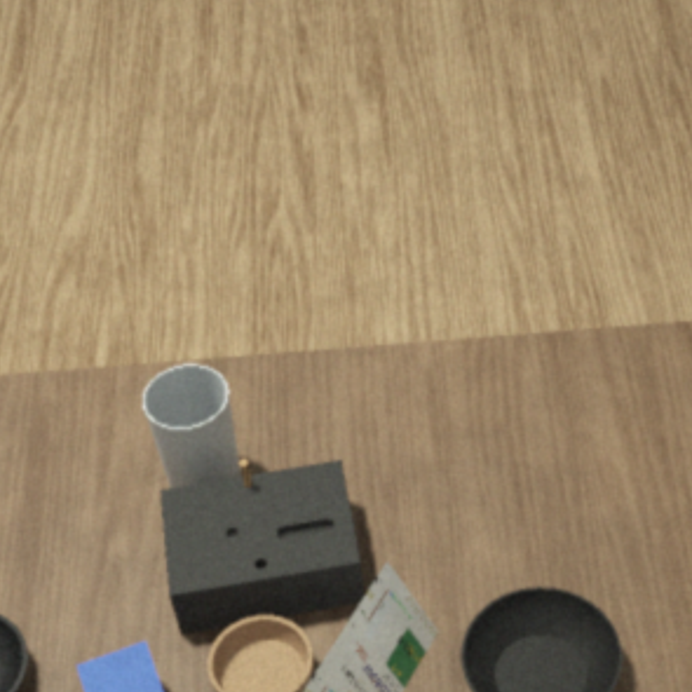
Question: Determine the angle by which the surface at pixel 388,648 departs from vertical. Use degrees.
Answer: Approximately 30°.

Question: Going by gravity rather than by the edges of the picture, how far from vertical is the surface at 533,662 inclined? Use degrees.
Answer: Approximately 90°.

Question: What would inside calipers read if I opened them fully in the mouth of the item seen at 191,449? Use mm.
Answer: Approximately 55 mm.

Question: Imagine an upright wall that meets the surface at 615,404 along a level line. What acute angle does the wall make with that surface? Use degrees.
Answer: Approximately 90°.

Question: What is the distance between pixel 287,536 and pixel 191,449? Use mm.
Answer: Approximately 89 mm.

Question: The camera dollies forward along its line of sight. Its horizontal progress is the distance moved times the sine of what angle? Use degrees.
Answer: Approximately 43°.

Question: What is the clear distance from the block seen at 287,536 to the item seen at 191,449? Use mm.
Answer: Approximately 15 mm.

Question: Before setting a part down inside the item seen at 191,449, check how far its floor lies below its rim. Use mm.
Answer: Approximately 86 mm.

